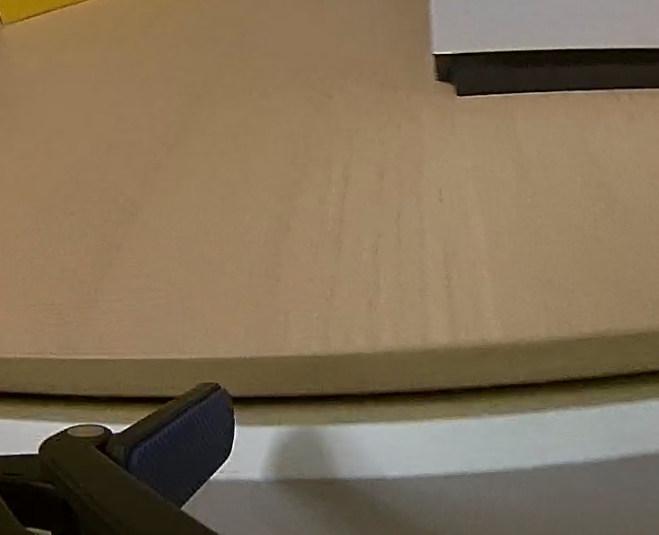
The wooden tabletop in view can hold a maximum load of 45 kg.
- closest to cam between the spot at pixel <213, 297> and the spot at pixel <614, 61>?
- The spot at pixel <213, 297> is closest.
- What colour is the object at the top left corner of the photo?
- Yellow
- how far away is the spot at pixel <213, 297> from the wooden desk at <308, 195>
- That's roughly 57mm.
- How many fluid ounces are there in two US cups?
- There are 16 US fluid ounces in two US cups.
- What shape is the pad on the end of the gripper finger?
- The pad is a flat, roughly rectangular block with rounded corners.
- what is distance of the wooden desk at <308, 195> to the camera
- The camera is 252mm from the wooden desk at <308, 195>.
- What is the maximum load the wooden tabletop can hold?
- The wooden tabletop can hold a maximum load of 45 kg.
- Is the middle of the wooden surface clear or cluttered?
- Clear
